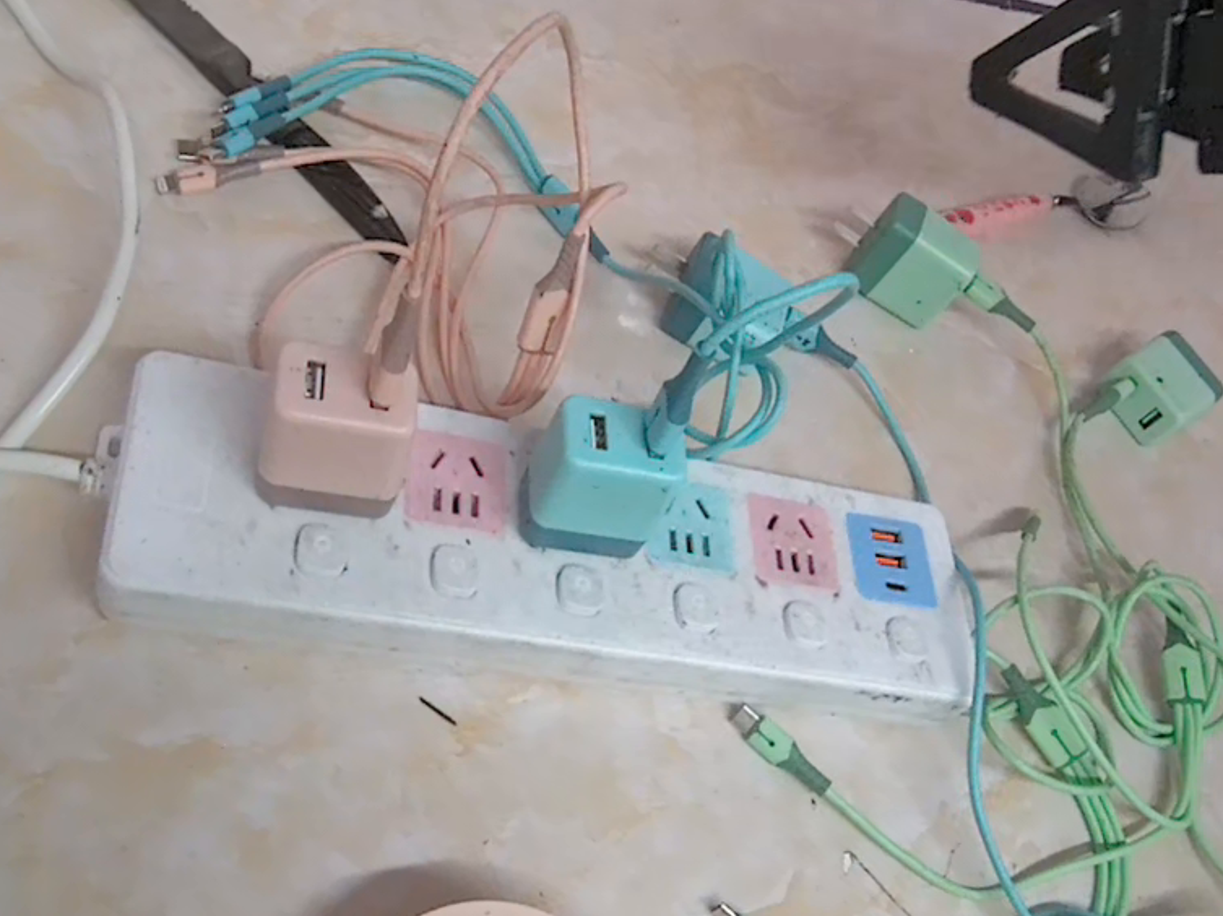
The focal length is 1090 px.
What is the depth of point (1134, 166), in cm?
36.6
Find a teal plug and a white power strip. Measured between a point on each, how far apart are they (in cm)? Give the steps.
Teal plug: pixel (603, 483), depth ≈ 32.3 cm
White power strip: pixel (788, 598), depth ≈ 38.0 cm
Offset in the image plane ≈ 7.7 cm
Depth offset = 38.0 − 32.3 = 5.7 cm
Straight-line distance = √(offset in the image plane² + depth offset²) = √(7.7² + 5.7²) = 9.6 cm
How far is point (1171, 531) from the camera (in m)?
0.516
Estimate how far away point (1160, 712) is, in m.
0.459
